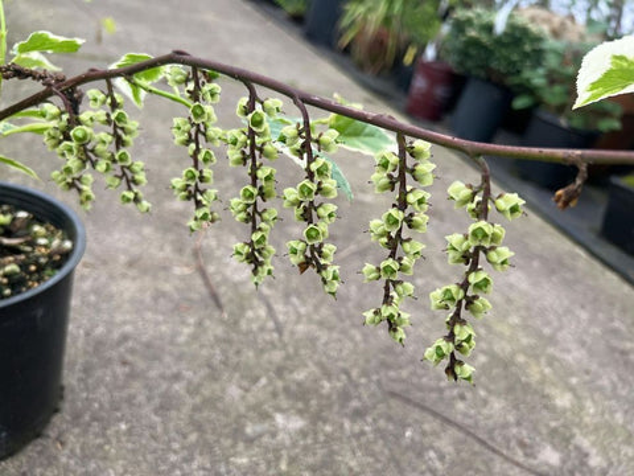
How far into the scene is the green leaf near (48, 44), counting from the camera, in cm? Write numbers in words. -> Fifty-two centimetres.
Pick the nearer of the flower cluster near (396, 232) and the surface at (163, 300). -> The flower cluster near (396, 232).
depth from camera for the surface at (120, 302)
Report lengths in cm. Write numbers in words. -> Seventy-four centimetres.
